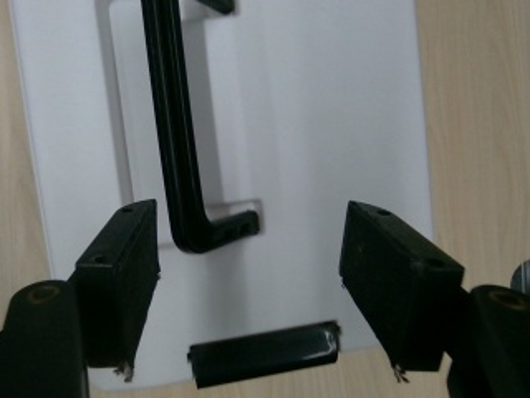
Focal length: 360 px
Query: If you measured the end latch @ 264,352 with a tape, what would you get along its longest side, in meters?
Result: 0.067 meters
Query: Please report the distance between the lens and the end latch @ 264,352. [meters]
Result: 0.162 meters
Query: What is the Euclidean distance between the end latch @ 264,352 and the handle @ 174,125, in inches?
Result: 4.2 inches
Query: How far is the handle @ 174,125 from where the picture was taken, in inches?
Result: 5.3 inches
